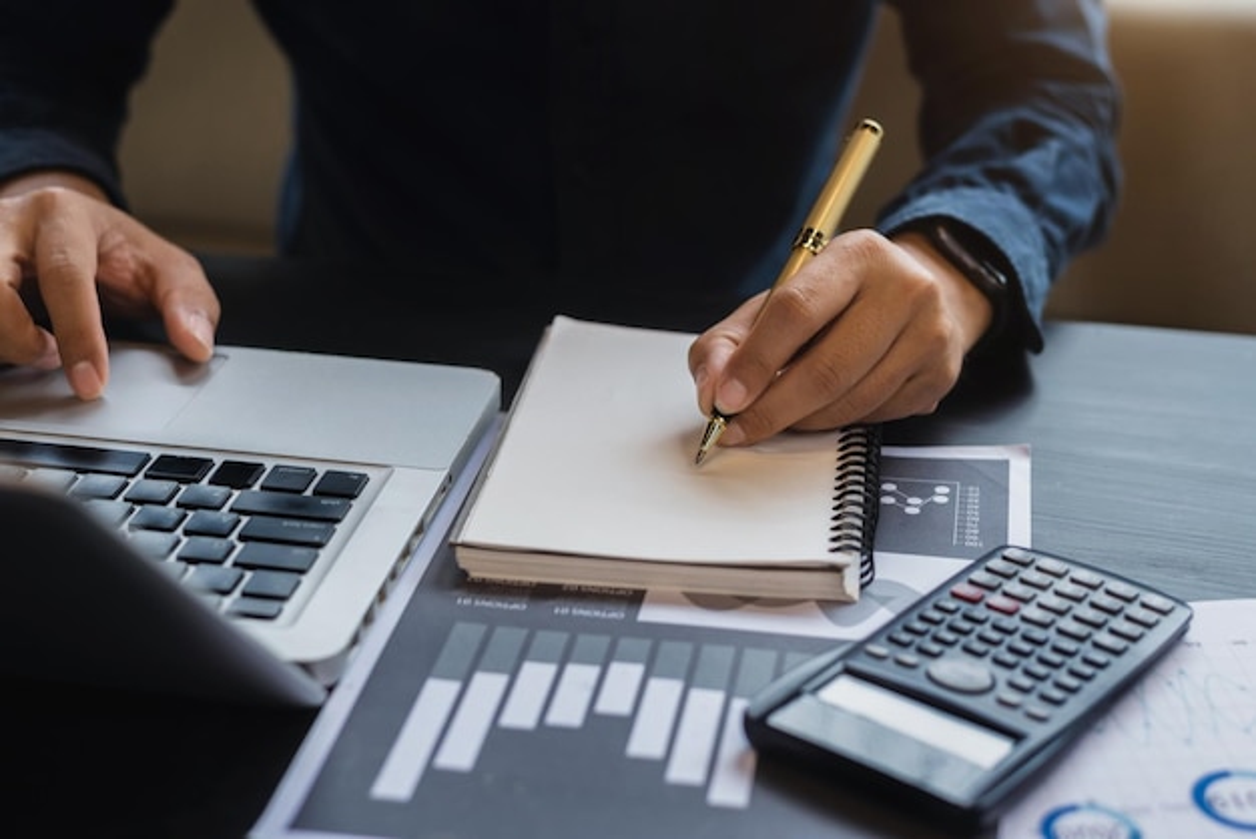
What's the range from the camera to point (x=472, y=69)?
Roughly 109.5 cm from the viewpoint.

camera to the black calculator distance pls
Looks like 65.8 cm.

Need to know the nearer one: point (x=111, y=639) or the gold pen near (x=815, y=235).
Point (x=111, y=639), I think.

Camera-to-point (x=330, y=450) range?
I'd say 78.0 cm.

Straight-line distance, the gold pen near (x=815, y=235) to the black calculator near (x=970, y=683)?
22.8 cm or so.

Estimate the camera's range to point (x=77, y=478).
That's 75.5 cm.

